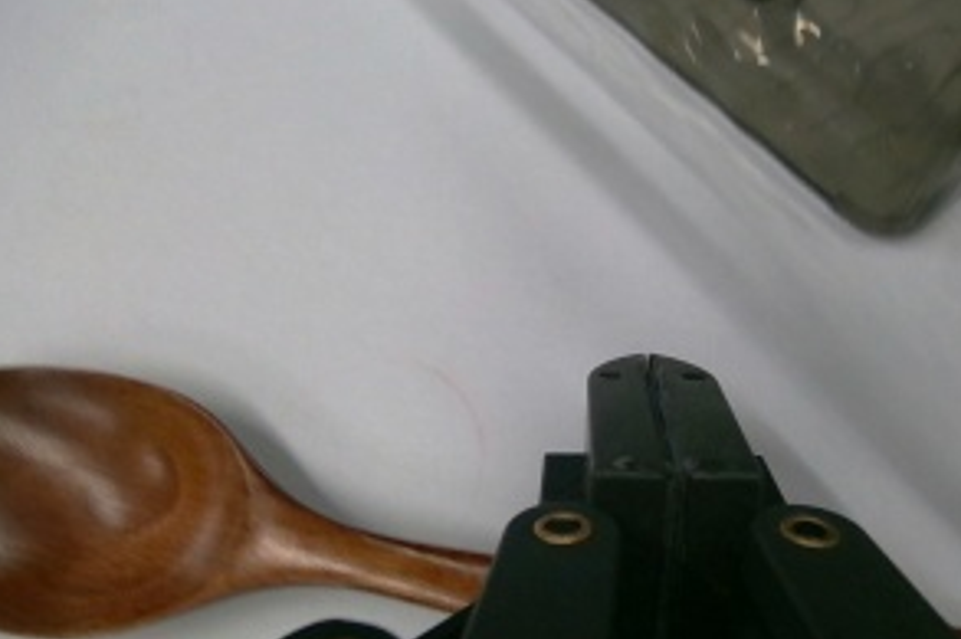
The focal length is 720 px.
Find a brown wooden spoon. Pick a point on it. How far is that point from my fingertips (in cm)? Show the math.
Where the fingertips would meet: at (629, 402), depth: about 11.2 cm
Brown wooden spoon: at (60, 493), depth: about 10.9 cm
Forward = object depth - fingertip depth = 10.9 - 11.2 = -0.3 cm
Right of the fingertips: about -8.8 cm
Down from the fingertips: about 1.4 cm
Total distance = sqrt(forward^2 + right^2 + down^2) = sqrt((-0.3)^2 + (-8.8)^2 + 1.4^2) = 8.9 cm
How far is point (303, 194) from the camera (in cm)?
14.6
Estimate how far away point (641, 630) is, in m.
0.076
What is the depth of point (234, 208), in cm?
14.6
